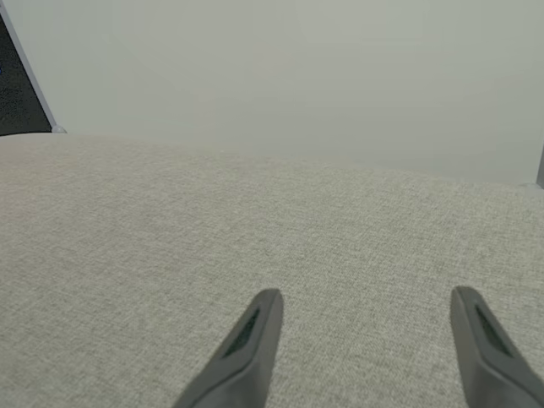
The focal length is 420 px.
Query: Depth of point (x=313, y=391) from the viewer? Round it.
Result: Around 13 cm.
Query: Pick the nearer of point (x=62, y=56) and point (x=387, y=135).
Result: Point (x=387, y=135).
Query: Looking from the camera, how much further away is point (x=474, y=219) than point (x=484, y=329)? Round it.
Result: Around 13 cm.
